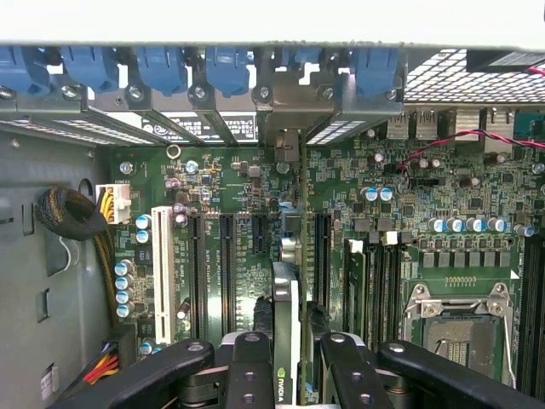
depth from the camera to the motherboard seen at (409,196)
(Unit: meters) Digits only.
0.220
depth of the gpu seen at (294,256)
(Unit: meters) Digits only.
0.165
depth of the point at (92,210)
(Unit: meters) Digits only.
0.181
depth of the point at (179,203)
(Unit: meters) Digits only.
0.215
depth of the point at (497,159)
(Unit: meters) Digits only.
0.214
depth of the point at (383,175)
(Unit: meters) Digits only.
0.219
